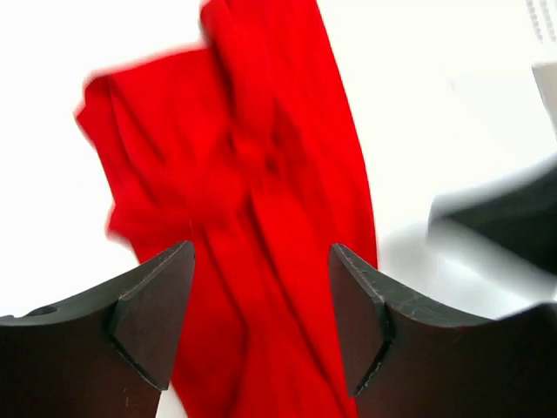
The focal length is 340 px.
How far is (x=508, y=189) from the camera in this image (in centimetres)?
24.8

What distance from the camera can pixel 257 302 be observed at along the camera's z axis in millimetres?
277

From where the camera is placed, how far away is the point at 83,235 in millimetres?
238

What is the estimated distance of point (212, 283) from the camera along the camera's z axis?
26.4 cm

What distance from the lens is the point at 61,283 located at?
0.749ft

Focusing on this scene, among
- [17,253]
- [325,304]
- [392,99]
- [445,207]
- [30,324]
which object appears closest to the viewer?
[30,324]

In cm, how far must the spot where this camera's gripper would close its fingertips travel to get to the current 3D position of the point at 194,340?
13.8

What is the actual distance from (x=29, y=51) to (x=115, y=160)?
0.315 ft

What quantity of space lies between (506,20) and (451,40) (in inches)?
5.55

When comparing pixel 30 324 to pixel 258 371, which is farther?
pixel 258 371

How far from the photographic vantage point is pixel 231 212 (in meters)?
0.277

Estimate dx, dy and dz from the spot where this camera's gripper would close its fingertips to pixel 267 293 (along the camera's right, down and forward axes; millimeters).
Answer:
(-1, 51, 134)

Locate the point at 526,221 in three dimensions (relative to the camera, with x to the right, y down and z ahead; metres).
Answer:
(0.164, 0.007, 0.221)

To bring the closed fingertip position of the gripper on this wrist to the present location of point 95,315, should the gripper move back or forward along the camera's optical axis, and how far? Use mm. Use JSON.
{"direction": "back", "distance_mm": 79}

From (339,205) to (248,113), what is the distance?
0.121m

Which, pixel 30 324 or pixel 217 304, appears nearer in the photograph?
pixel 30 324

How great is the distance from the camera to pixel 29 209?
0.227m

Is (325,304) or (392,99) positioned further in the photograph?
(392,99)

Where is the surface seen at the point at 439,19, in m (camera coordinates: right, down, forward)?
(0.214, -0.249, 0.439)

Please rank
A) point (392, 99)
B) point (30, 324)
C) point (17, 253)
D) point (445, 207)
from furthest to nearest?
point (392, 99)
point (445, 207)
point (17, 253)
point (30, 324)

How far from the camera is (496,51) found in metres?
0.483

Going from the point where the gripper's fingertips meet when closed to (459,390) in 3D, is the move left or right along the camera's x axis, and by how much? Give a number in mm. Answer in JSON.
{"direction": "right", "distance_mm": 34}

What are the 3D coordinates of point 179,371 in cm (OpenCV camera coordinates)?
(-6.9, 11.5, 24.4)

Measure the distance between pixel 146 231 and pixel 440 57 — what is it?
0.412 meters

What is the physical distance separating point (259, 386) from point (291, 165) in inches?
7.38

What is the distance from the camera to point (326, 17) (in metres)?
0.360

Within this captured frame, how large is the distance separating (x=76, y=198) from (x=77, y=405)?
20.5 centimetres
